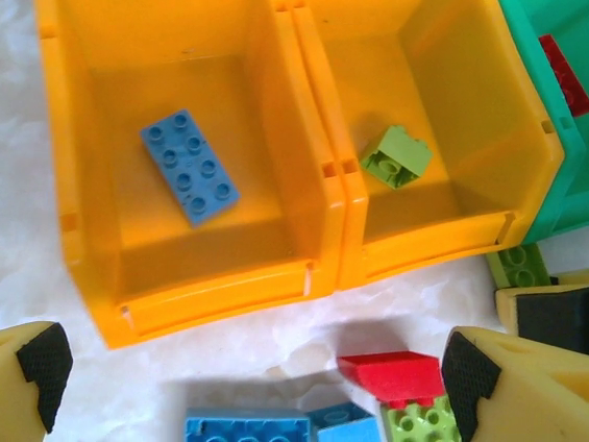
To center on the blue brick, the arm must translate left.
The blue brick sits 9.4 in from the camera.
